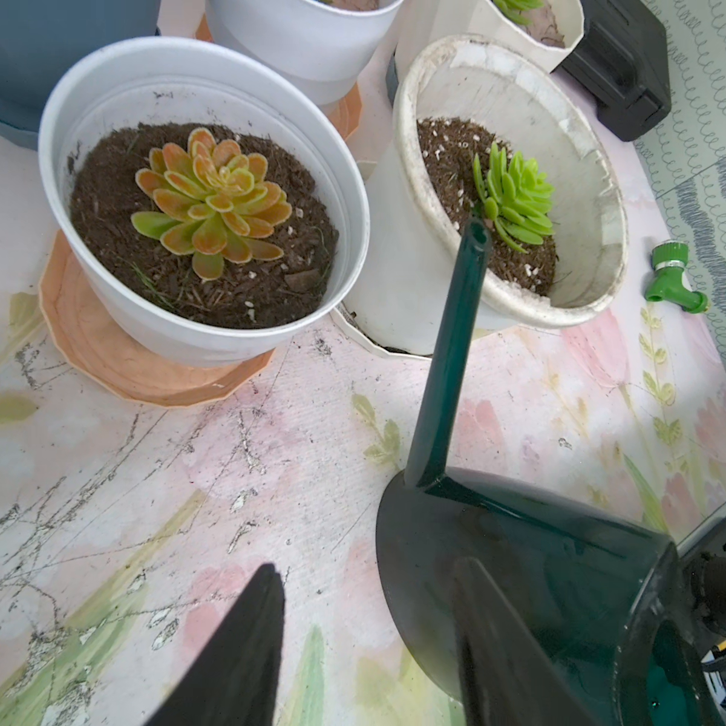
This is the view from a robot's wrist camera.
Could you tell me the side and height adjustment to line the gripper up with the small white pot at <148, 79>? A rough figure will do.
Left: 0.10 meters, up: 0.11 meters.

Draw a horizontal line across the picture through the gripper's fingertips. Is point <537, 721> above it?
No.

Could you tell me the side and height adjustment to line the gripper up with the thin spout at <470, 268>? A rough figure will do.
Right: 0.04 meters, up: 0.04 meters.

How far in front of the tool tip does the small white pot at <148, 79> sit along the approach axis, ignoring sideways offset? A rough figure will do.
Approx. 0.15 meters.

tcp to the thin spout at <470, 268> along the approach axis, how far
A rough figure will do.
Approx. 0.11 meters.

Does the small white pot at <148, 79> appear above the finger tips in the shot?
Yes.

